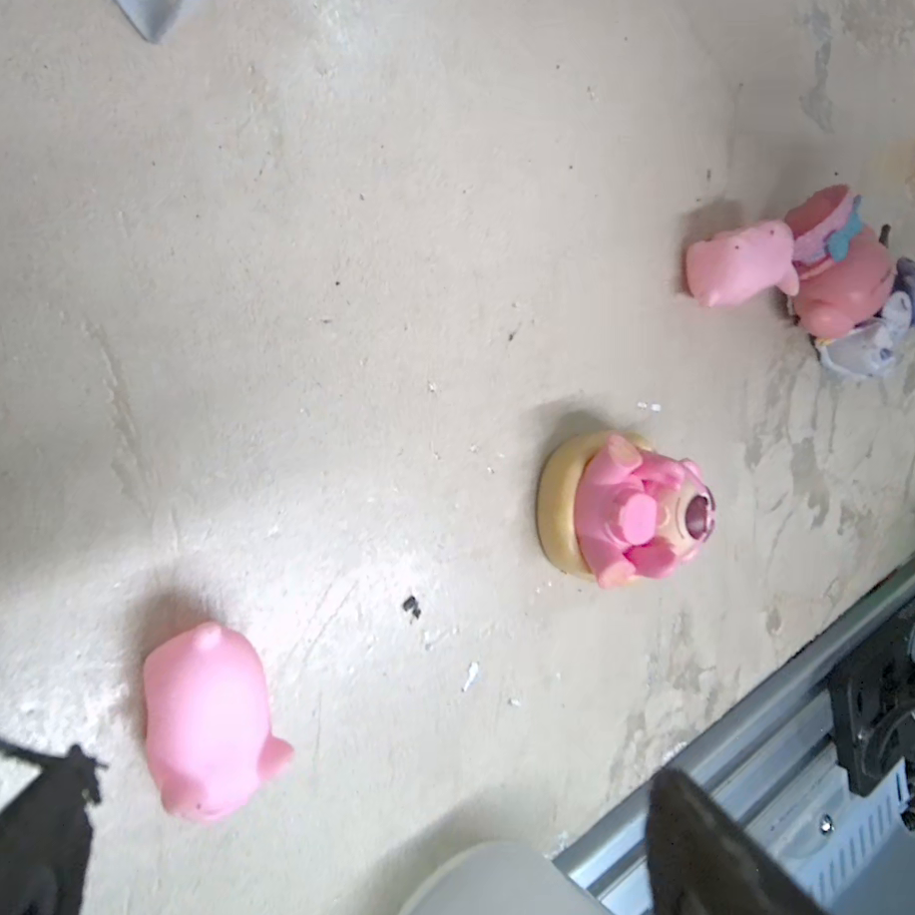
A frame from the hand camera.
- Could you estimate how far the pink pig at 218,751 is from the camera, in m? Tell me briefly.
- 0.160 metres from the camera.
- What's your best estimate of how long the pink pig at 218,751 is, in m? Answer in a sentence.
- It measures roughly 0.043 metres.
